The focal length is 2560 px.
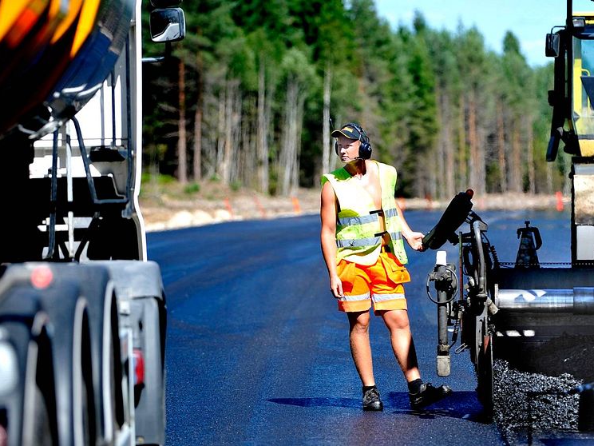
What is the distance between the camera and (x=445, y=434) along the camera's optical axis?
14.9 meters

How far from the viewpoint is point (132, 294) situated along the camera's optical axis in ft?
37.2

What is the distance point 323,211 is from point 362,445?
2.58 meters

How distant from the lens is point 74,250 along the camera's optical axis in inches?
568

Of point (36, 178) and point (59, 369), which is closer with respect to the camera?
point (59, 369)

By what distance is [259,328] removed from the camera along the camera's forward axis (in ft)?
89.5

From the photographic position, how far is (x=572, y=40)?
16.2m

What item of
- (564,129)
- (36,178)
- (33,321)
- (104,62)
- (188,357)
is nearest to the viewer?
(33,321)

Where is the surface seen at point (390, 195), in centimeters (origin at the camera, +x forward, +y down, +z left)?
(1656, -18, -61)

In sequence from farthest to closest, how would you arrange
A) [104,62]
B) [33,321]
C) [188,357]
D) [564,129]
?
1. [188,357]
2. [564,129]
3. [104,62]
4. [33,321]

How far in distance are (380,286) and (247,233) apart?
5577 centimetres

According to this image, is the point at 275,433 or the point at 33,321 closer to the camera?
the point at 33,321

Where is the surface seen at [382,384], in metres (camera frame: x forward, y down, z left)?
(18.85, 1.19, -0.63)

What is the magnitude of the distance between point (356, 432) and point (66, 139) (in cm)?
358

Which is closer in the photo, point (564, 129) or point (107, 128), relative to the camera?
point (107, 128)

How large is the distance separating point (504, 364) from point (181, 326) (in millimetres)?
12866

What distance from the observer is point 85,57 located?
10309 mm

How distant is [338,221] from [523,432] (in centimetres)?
255

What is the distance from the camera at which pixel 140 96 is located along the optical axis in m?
13.6

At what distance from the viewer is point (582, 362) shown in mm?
14878

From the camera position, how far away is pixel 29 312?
295 inches

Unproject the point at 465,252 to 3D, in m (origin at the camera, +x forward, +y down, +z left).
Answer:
(16.13, 0.19, -1.06)

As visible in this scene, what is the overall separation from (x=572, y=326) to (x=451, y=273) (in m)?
1.60
